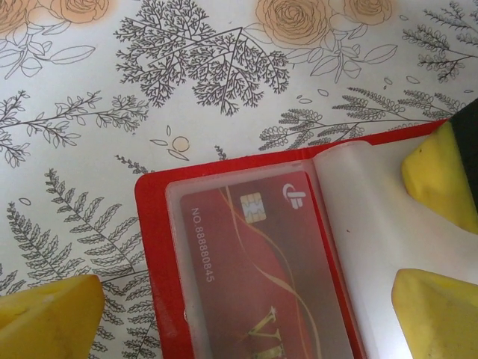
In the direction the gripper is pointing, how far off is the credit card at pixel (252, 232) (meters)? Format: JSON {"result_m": 0.023}
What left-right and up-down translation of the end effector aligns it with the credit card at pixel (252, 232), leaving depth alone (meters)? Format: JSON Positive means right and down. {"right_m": 0.002, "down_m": -0.004}
